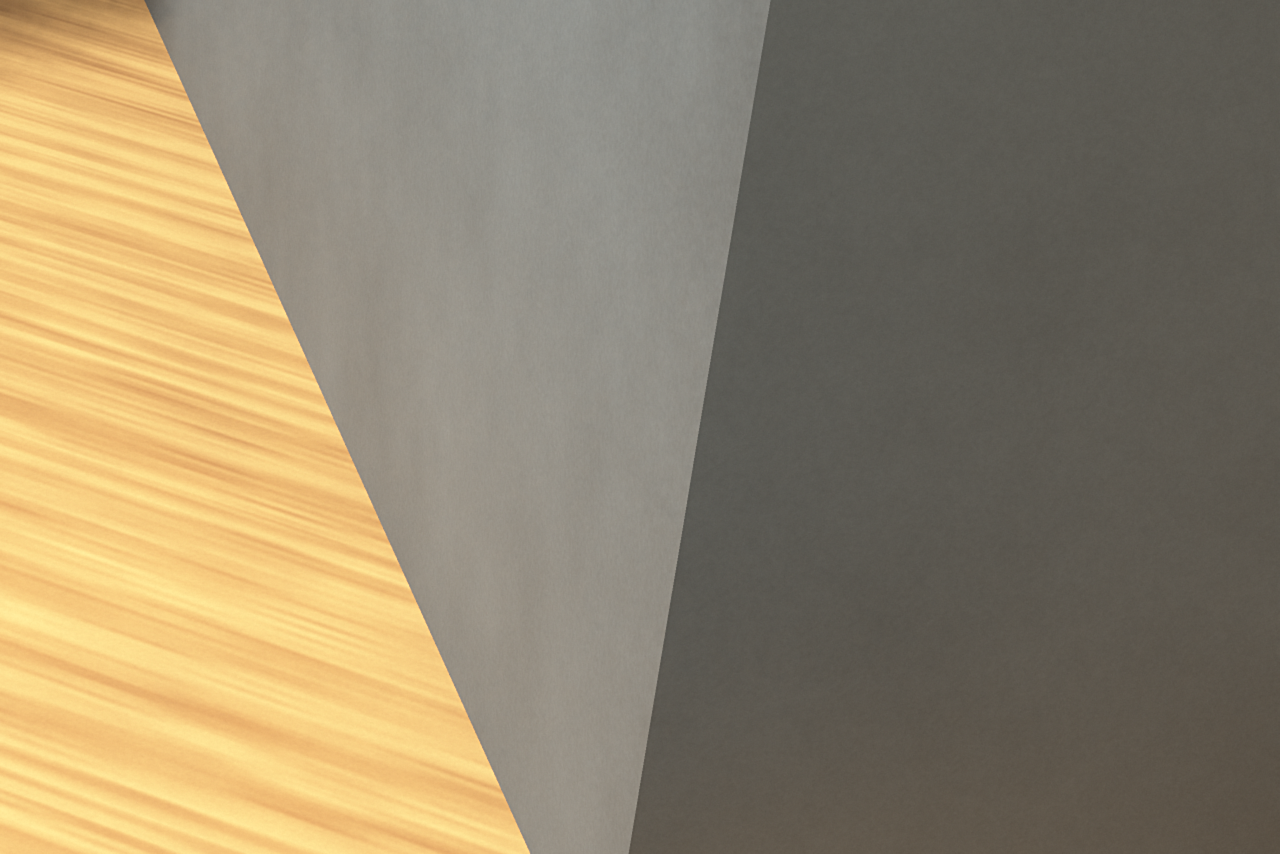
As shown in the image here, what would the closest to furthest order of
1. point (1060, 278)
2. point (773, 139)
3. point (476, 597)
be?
point (773, 139)
point (1060, 278)
point (476, 597)

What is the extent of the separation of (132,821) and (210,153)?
23.3 centimetres

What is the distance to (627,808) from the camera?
391 millimetres

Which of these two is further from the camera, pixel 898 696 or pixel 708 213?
pixel 898 696

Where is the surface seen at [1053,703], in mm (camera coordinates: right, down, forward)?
(55, 37, 401)

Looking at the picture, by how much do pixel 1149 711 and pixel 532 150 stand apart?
0.375 feet

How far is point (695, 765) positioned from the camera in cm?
38.8

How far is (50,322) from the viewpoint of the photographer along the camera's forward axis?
21.83 inches

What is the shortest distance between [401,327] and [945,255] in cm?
15.1

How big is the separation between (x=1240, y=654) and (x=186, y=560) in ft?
0.574

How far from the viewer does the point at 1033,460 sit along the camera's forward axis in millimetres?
380

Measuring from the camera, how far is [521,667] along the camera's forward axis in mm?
434

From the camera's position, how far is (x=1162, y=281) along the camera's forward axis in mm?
372

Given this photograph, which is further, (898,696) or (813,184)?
(898,696)

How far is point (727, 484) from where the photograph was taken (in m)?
0.367

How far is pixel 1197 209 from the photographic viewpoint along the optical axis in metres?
0.368

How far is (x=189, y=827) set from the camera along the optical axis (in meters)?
0.427

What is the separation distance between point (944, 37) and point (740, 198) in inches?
1.17

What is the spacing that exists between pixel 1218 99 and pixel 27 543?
21.8 cm

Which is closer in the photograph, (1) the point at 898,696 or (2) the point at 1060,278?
(2) the point at 1060,278

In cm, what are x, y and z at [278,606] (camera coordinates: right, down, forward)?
(-5.8, 2.9, 48.1)

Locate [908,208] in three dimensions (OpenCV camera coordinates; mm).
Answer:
(32, -26, 355)

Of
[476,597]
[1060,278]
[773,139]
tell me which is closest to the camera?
[773,139]
